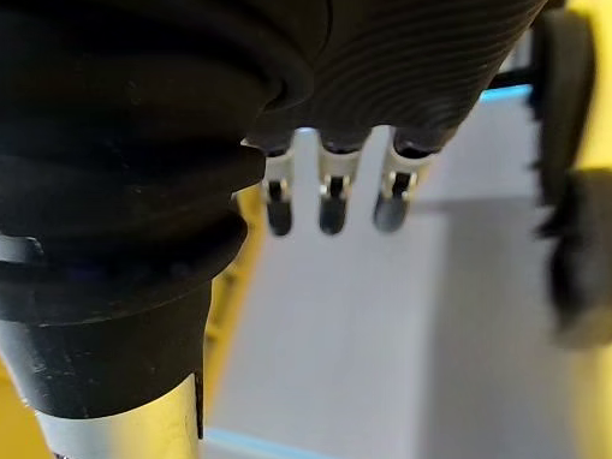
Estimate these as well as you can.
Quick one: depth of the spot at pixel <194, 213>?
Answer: 6.1 centimetres
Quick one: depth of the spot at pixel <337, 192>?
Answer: 17.3 centimetres
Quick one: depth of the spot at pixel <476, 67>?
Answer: 7.6 centimetres
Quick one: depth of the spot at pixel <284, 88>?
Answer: 6.6 centimetres
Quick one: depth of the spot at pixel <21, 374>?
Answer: 6.1 centimetres
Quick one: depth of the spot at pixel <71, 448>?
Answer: 6.8 centimetres
